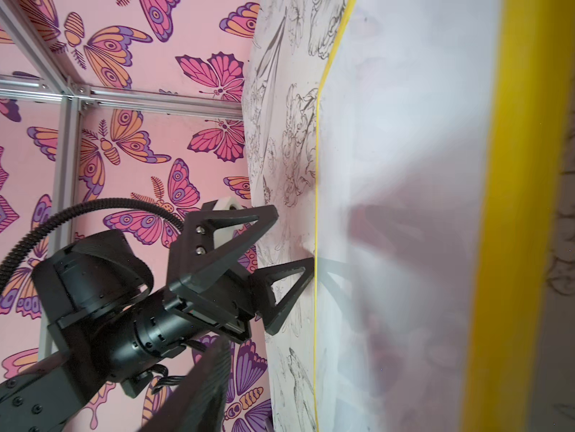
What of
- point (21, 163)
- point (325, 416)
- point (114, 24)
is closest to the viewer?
point (325, 416)

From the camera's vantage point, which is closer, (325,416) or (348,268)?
(348,268)

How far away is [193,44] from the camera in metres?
0.512

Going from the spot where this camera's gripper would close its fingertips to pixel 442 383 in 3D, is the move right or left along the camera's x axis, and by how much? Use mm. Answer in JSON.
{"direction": "right", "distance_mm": 74}

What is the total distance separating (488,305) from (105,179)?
0.704 meters

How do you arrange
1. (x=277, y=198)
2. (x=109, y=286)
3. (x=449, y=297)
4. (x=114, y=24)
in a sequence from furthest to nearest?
(x=114, y=24) → (x=277, y=198) → (x=109, y=286) → (x=449, y=297)

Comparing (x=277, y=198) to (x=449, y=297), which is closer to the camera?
(x=449, y=297)

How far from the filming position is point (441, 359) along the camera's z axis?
0.121 m

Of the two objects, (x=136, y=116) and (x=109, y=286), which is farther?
(x=136, y=116)

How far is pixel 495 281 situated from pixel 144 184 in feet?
2.193

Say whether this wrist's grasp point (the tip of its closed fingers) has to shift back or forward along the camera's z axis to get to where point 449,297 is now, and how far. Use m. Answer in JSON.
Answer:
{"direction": "forward", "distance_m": 0.019}

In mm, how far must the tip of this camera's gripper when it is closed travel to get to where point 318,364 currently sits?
201

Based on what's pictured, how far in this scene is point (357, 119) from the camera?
175 mm

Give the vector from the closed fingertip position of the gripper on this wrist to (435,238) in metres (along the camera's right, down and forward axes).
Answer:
(0.070, -0.039, 0.025)

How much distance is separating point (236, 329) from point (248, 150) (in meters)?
0.427

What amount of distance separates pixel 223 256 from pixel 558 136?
6.94 inches

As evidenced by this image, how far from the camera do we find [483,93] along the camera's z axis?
94 millimetres

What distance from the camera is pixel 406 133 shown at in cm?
13.2

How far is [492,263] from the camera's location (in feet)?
0.314

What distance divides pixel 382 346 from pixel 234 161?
1.965 feet

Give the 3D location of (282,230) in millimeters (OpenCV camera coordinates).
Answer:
(-6, 20, 365)

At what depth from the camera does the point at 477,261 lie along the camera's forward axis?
0.101 meters

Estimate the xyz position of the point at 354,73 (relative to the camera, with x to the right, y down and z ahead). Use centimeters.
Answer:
(5.0, -9.8, 17.5)

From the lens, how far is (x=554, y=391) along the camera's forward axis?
0.262 ft

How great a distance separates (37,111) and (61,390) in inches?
25.20

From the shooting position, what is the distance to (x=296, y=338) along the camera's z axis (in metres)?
0.334

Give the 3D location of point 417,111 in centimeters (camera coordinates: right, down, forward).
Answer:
(6.9, -5.2, 12.5)
